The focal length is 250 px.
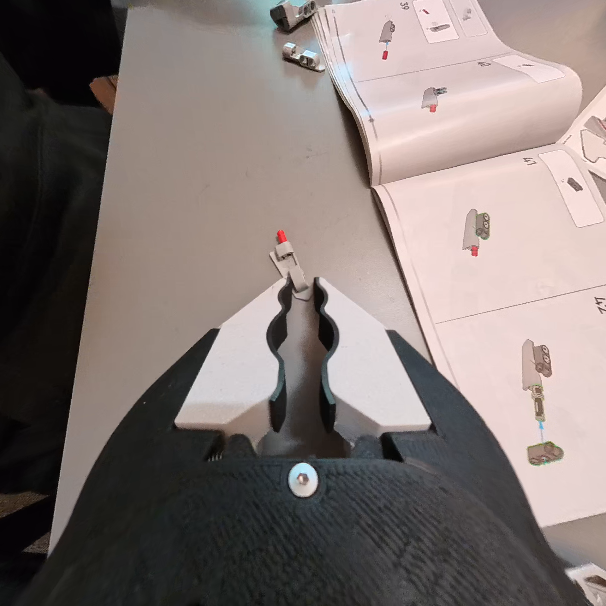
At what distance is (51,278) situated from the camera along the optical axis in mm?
177

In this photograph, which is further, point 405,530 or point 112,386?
point 112,386

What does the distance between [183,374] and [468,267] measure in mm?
158

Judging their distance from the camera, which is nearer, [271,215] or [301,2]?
[271,215]

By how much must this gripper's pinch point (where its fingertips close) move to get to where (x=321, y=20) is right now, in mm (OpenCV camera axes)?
(15, -227, 64)

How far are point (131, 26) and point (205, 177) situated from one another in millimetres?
198

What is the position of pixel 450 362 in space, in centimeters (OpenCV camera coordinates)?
(8.0, 3.2, 13.7)

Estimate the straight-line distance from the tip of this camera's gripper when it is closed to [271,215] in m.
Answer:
0.053

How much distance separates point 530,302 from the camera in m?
0.142

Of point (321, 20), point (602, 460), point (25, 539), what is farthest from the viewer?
point (25, 539)

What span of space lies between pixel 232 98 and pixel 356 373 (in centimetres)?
23.6

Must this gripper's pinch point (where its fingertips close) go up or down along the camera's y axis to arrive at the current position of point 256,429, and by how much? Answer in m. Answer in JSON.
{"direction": "down", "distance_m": 0.050}

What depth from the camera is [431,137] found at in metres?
0.159

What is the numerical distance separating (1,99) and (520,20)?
39.1cm

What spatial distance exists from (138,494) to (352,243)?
14.9 centimetres

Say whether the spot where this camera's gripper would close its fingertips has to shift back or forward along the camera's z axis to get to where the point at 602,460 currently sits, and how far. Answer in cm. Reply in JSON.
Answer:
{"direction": "back", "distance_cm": 3.3}

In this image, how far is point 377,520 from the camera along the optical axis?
0.044m

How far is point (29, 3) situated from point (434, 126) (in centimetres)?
39.9

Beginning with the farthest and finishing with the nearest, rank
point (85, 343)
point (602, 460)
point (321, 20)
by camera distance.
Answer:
point (321, 20)
point (85, 343)
point (602, 460)

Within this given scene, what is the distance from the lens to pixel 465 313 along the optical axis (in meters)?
0.144

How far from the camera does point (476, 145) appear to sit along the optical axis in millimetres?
162

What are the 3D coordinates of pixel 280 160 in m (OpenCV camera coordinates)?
(-0.016, -0.103, 0.184)

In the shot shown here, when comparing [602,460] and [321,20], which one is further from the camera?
[321,20]

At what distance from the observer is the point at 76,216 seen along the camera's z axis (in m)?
0.190

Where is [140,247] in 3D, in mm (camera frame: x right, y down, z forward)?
(-110, -37, 172)

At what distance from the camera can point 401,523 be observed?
0.044 metres

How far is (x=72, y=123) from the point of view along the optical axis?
211 mm
